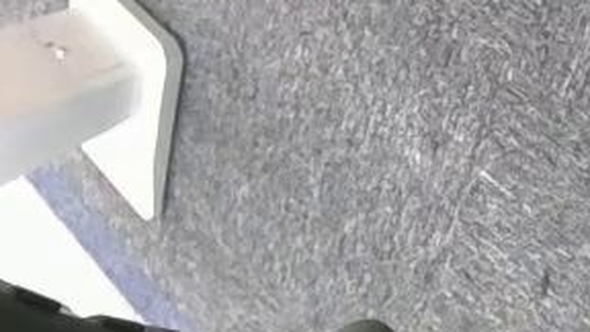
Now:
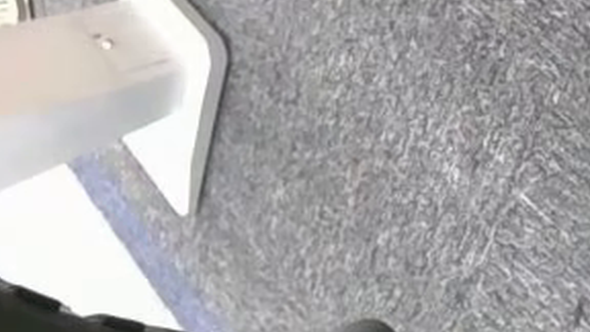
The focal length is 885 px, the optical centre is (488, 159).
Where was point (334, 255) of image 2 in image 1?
[303, 246]
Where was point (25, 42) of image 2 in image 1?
out of view
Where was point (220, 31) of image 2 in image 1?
[173, 33]
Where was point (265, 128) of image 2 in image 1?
[225, 125]
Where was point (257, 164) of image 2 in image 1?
[219, 163]
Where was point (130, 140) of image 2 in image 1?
[89, 148]
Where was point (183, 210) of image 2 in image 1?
[148, 214]
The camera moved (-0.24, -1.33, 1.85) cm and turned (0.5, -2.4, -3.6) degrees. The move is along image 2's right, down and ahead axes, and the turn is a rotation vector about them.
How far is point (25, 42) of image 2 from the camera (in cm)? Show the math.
Match in image 1: out of view, so can't triangulate
Depth: about 110.4 cm
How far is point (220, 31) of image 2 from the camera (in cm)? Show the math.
Match in image 1: (173, 33)
Lens distortion: small
Without the rotation = (173, 33) rotated by (-0.5, 2.4, 3.6) degrees = (223, 24)
Shift in y = 24 - 31 = -7 px, too small to triangulate
Depth: about 115.0 cm
